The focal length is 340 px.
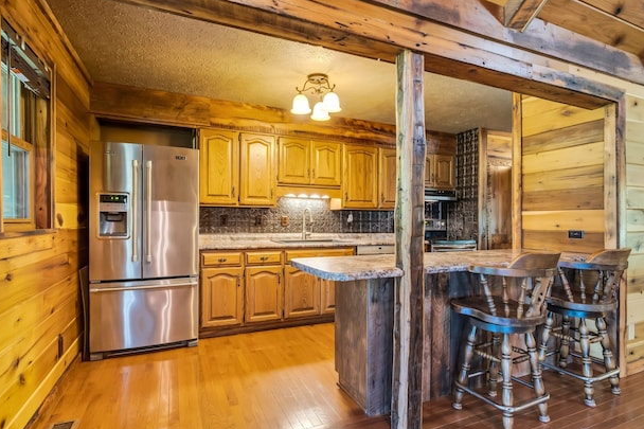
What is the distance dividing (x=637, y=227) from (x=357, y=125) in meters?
2.95

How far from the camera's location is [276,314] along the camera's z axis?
3633 mm

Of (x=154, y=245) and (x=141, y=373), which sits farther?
(x=154, y=245)

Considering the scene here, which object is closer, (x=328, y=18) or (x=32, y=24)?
(x=328, y=18)

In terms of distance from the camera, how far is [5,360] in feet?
5.31

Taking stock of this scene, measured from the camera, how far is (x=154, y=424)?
1.90 meters

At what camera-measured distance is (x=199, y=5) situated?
1408mm

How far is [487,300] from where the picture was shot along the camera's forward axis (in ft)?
6.11

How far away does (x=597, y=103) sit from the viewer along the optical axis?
253cm

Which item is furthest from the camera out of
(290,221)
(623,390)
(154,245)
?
(290,221)

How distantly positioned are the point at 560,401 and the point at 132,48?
12.6ft

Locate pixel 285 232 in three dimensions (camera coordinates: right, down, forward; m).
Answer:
(-0.47, 0.23, 4.36)

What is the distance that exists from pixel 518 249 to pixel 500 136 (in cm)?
277

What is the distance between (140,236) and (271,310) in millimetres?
1479

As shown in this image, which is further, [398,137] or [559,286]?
[559,286]

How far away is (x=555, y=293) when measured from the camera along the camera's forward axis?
2.38 metres

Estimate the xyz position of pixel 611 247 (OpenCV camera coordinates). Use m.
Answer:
(2.08, 0.24, 2.44)

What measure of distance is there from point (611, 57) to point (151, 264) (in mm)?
3989

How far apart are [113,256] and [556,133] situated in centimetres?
383

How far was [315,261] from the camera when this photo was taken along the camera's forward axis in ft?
6.95

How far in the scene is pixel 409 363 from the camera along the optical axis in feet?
5.85

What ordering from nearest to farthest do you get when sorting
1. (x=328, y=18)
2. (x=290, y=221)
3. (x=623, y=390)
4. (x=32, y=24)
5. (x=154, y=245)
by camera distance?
(x=328, y=18), (x=32, y=24), (x=623, y=390), (x=154, y=245), (x=290, y=221)

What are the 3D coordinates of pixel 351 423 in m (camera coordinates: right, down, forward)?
(0.16, 1.18, 1.92)
